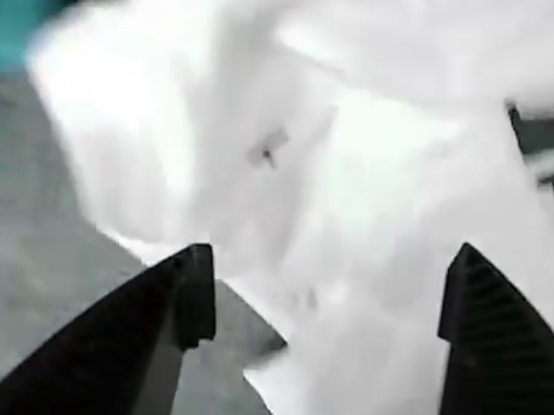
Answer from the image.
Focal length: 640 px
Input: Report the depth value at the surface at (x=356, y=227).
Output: ~0.223 meters.
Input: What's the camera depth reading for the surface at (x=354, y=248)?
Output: ~0.225 meters.
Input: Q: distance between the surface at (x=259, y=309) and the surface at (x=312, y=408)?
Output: ~0.048 meters.
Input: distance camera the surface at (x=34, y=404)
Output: ~0.087 meters.
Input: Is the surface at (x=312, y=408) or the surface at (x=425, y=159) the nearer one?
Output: The surface at (x=425, y=159).
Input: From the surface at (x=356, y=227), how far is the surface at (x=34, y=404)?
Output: ~0.149 meters.
